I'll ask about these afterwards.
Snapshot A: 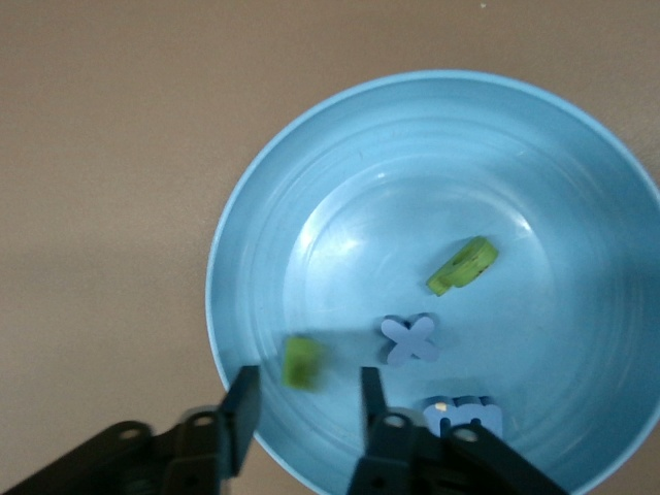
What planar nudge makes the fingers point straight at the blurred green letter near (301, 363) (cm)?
0.5 cm to the left, 0.5 cm up
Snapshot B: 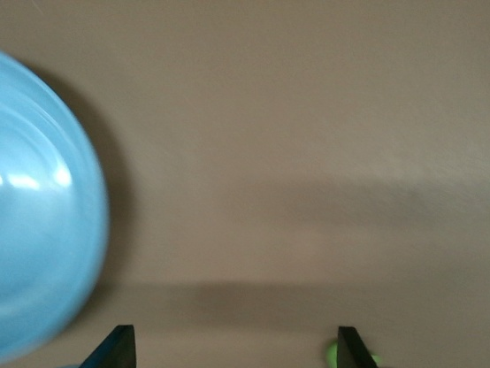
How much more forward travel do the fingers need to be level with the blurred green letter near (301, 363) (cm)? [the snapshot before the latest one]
approx. 3.1 cm
